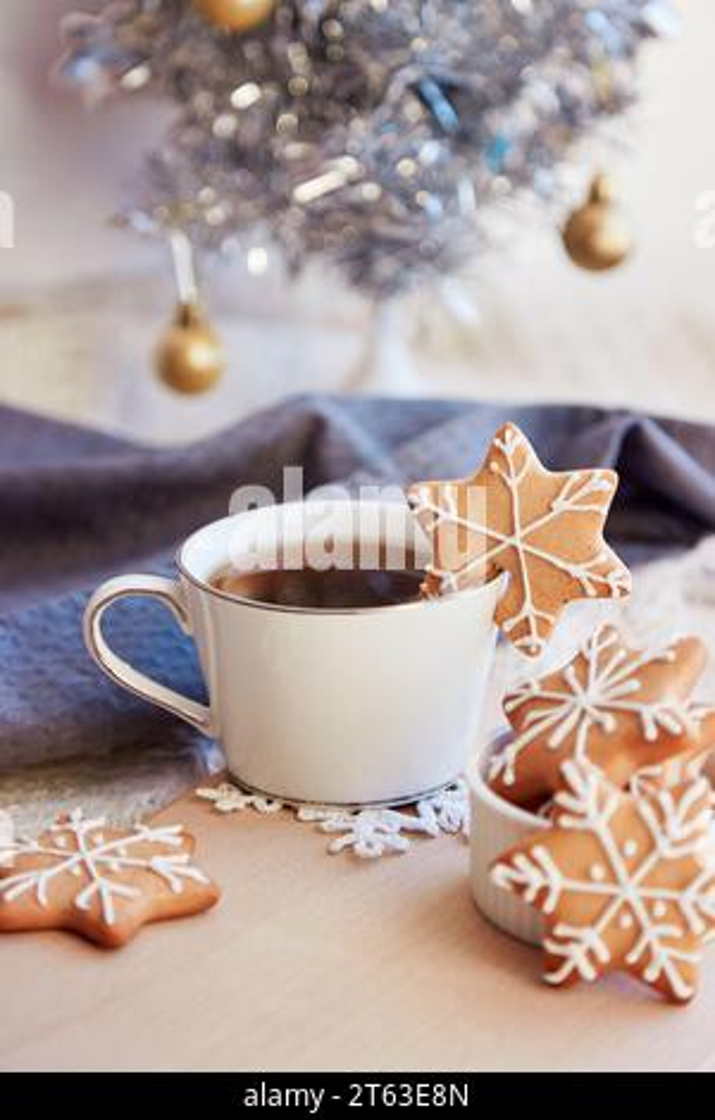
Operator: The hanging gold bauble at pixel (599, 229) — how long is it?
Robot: 0.039 meters.
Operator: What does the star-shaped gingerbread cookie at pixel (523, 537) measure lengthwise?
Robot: 0.059 meters.
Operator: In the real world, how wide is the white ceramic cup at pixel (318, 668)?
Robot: 0.103 meters.
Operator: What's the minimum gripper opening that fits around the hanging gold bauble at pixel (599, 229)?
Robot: 0.027 meters.
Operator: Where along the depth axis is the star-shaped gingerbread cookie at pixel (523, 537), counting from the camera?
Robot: 0.616 meters.
